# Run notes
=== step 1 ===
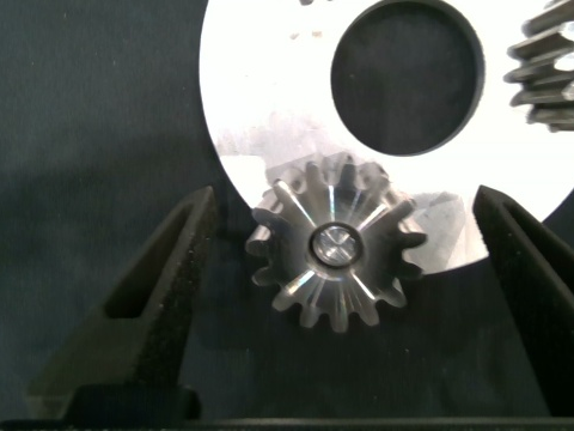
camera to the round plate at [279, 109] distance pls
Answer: 127 mm.
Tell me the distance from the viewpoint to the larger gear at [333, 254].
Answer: 106 mm.
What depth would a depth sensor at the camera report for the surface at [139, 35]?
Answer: 137 mm.
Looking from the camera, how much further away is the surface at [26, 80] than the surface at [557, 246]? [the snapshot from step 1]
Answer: 54 mm.
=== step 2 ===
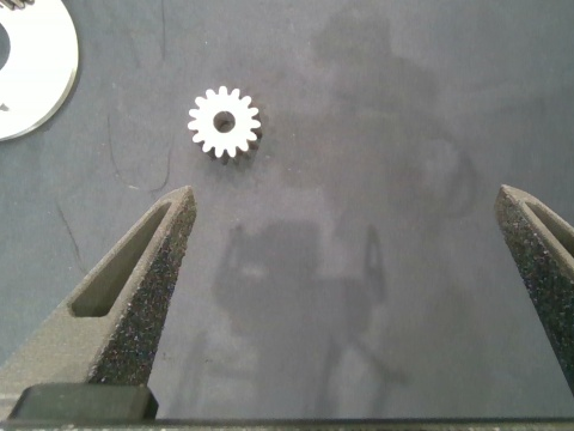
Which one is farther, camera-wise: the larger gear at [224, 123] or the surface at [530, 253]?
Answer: The larger gear at [224, 123].
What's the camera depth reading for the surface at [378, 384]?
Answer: 302 mm.
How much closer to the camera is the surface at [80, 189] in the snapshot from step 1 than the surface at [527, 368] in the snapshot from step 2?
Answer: 150 mm.
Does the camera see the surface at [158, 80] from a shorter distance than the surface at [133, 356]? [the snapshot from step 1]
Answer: Nope.
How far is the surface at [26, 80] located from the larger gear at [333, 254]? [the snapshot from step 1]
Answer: 129 mm.
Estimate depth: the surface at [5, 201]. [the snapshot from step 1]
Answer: 158 mm.
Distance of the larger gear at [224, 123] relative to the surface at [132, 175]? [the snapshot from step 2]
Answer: 82 mm.
